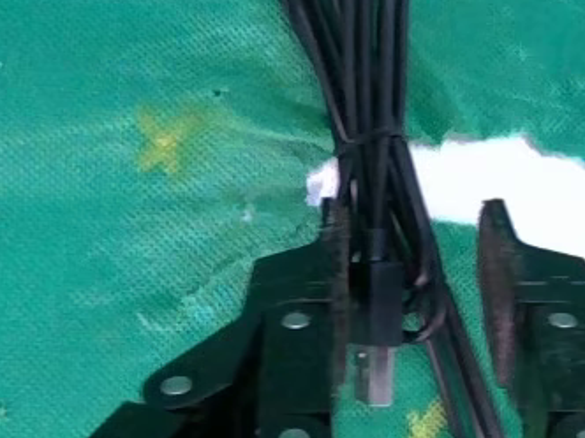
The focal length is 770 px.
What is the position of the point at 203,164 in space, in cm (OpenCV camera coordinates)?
(-2.0, -1.3, 18.5)

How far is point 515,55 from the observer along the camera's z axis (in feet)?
0.658

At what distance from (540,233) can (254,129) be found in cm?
8.1

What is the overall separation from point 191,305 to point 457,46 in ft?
0.312

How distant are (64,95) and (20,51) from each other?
0.014m

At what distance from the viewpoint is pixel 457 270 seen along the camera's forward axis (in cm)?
19.5

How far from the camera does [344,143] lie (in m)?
0.173

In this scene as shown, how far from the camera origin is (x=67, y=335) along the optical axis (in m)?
0.182

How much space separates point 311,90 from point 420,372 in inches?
2.86

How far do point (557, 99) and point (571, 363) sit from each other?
12.2 cm

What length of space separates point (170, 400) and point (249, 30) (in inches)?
4.44

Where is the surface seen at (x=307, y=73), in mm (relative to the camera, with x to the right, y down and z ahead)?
(4, -36, 187)

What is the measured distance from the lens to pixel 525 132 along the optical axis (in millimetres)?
201

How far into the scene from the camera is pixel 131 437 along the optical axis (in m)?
0.089

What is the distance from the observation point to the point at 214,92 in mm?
187

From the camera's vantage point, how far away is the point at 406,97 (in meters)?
0.195

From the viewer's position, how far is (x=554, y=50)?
0.201 m

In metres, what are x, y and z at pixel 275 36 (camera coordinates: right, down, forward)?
(-0.004, -0.044, 0.186)
